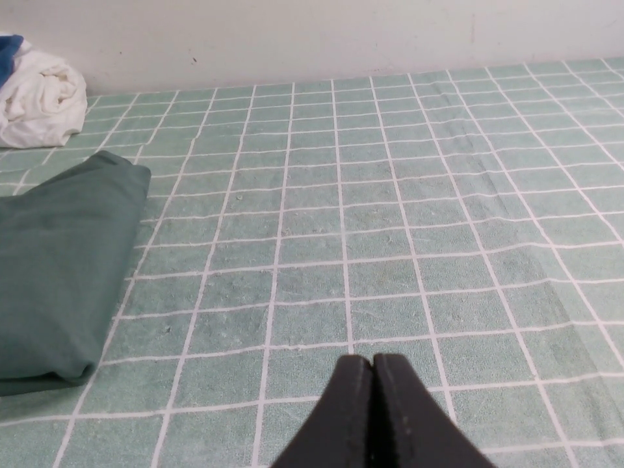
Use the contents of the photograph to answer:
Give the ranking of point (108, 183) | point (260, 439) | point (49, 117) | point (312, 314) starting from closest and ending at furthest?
point (260, 439) → point (312, 314) → point (108, 183) → point (49, 117)

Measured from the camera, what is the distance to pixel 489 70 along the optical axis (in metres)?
0.75

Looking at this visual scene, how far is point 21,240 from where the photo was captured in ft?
1.29

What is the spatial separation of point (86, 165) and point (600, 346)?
0.39 m

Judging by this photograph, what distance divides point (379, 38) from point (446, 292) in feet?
1.53

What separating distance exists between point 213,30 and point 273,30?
7.3 cm

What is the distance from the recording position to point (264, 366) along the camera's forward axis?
0.34 metres

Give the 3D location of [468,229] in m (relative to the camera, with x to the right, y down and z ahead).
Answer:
(0.118, -0.003, 0.438)

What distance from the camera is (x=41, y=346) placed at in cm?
31.5

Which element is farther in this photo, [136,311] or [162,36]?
[162,36]

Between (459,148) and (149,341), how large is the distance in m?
0.34

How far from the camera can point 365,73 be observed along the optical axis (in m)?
0.77

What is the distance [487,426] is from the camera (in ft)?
0.94

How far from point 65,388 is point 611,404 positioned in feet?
0.96

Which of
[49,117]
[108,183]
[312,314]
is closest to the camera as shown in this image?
[312,314]

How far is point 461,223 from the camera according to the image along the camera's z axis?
44.6 cm

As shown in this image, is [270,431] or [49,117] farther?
[49,117]

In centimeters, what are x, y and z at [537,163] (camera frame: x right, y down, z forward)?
(20.3, -6.4, 52.1)

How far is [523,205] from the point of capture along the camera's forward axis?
0.46 m

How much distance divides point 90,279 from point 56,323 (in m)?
0.04

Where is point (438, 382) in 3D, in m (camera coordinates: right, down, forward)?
(0.068, 0.081, 0.315)

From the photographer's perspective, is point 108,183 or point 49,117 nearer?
point 108,183

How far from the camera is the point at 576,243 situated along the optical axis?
0.41m
